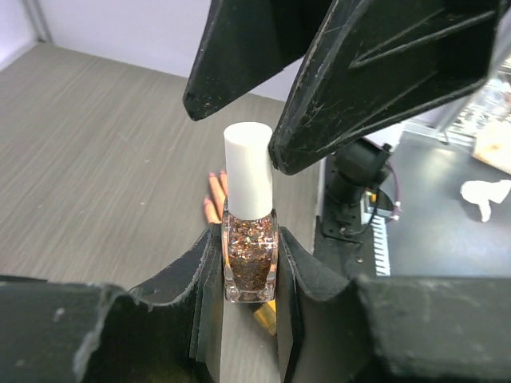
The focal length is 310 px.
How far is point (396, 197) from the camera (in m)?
0.60
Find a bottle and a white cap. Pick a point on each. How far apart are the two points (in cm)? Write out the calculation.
Bottle: pixel (249, 221), depth ≈ 11.0 cm
White cap: pixel (247, 139), depth ≈ 9.4 cm
Gap in the image plane ≈ 2.6 cm
Depth gap = 11.0 - 9.4 = 1.6 cm
Total distance = √(gap in the image plane² + depth gap²) = √(2.6² + 1.6²) = 3.1 cm
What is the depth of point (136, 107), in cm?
65.4
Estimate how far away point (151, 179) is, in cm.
54.6
